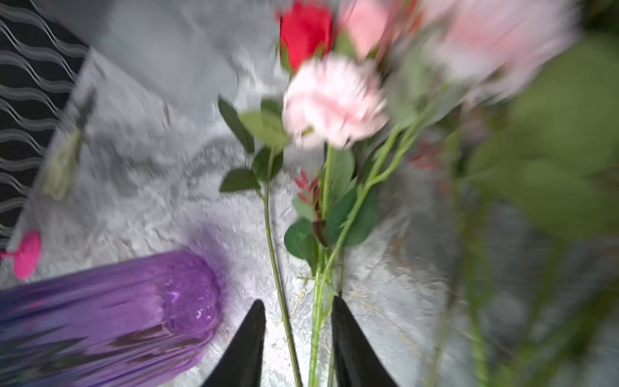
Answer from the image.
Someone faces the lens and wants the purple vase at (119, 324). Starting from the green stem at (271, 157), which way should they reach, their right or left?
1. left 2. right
2. right
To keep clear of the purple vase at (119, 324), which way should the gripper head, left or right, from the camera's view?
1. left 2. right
2. right
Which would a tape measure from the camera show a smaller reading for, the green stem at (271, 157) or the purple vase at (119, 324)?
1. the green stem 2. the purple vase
2. the purple vase
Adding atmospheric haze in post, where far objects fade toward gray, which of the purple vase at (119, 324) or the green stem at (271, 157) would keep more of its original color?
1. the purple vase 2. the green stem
1. the purple vase
